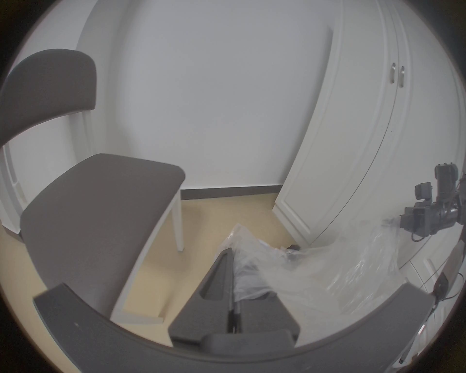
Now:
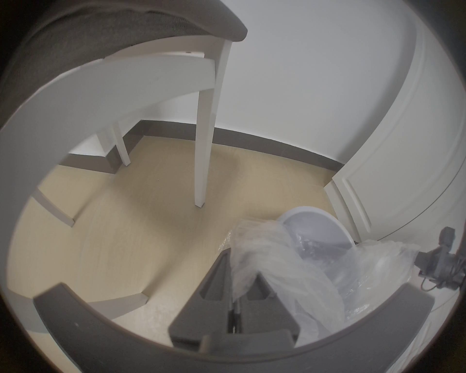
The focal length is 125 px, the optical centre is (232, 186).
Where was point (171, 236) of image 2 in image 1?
[168, 274]
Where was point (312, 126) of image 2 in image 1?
[250, 169]
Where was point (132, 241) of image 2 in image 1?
[142, 285]
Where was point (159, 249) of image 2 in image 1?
[163, 285]
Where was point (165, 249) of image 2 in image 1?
[167, 284]
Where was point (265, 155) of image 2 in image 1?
[221, 199]
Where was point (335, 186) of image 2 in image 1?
[278, 207]
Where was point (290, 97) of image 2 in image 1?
[227, 157]
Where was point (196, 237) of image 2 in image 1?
[185, 271]
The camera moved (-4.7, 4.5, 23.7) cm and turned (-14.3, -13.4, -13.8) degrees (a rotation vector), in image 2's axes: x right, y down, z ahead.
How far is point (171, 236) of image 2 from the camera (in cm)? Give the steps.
Match in image 1: (168, 274)
Lens distortion: too large to triangulate
Depth by eye ≈ 33.2 cm
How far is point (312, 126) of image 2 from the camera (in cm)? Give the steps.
Match in image 1: (250, 169)
Lens distortion: too large to triangulate
Depth by eye ≈ 56.5 cm
